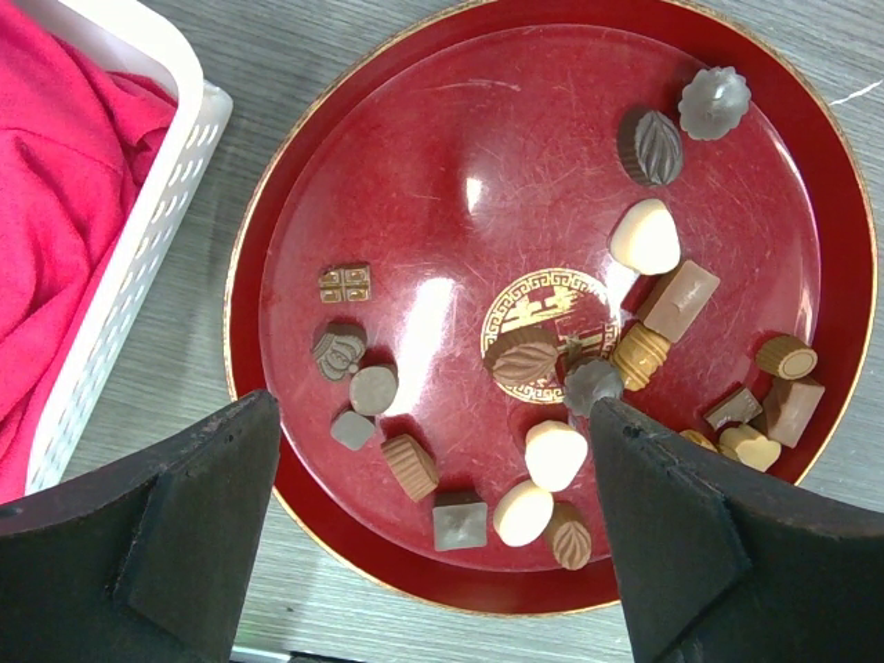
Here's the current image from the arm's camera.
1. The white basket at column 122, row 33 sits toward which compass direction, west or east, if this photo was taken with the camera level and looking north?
west
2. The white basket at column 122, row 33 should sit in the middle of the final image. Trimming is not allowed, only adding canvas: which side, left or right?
left
